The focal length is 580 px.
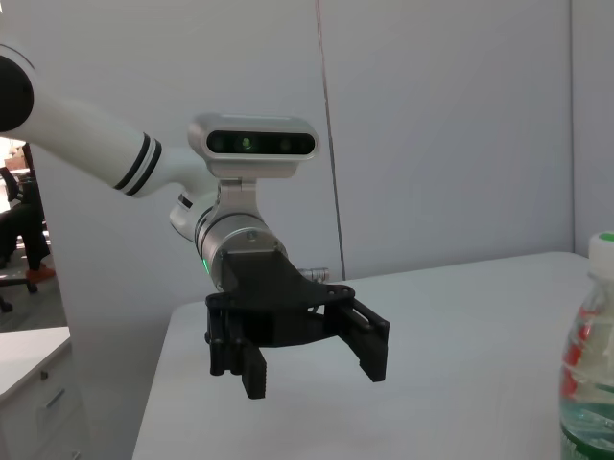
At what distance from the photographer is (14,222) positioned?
12.764 ft

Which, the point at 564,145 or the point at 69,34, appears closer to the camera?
the point at 69,34

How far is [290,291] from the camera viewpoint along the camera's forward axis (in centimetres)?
35.2

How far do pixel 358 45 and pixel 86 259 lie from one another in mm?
467

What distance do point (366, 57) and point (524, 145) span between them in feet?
0.876

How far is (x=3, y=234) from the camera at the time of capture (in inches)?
148.34

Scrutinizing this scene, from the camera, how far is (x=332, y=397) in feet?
1.679

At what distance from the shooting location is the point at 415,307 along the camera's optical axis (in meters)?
0.712

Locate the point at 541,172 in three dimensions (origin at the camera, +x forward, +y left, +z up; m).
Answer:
(0.867, -0.338, 0.087)

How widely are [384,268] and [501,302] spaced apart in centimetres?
21.0

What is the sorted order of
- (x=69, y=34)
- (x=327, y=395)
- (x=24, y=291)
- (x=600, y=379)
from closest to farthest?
(x=600, y=379) < (x=327, y=395) < (x=69, y=34) < (x=24, y=291)

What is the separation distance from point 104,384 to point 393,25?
2.103ft

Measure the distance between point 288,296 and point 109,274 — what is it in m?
0.519

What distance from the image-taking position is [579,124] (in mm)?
833

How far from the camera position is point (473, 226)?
34.40 inches

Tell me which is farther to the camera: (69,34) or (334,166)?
(334,166)

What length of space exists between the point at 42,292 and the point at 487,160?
3.616 m

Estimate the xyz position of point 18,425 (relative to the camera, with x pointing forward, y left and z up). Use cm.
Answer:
(111.3, 56.0, -36.9)

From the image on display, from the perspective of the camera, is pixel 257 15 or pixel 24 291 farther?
pixel 24 291

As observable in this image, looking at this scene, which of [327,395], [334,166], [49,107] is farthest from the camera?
[334,166]

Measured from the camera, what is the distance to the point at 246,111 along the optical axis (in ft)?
2.586

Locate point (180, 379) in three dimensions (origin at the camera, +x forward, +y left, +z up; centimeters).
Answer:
(57.3, 13.0, -14.6)

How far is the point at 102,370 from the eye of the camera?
0.820 m
